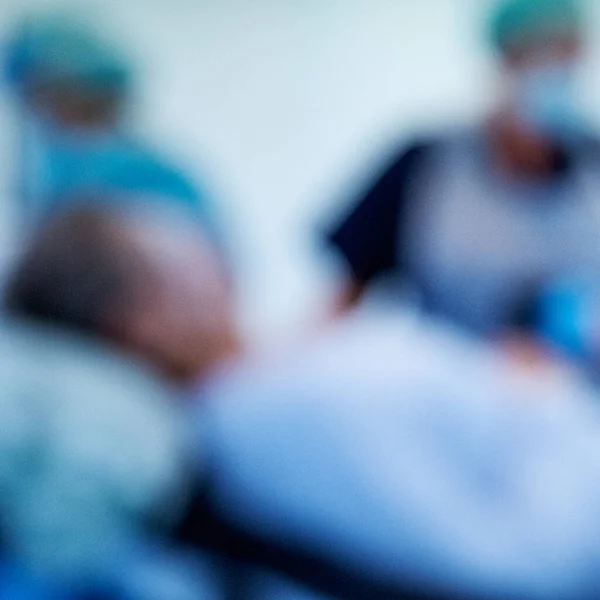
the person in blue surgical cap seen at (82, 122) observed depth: 2.59 metres
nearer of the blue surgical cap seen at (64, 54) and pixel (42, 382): pixel (42, 382)
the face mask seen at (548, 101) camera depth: 2.52 metres
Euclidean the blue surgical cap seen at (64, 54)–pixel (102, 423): 1.05 metres
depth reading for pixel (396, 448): 1.70 metres
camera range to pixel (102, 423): 1.70 metres
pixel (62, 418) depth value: 1.70 metres
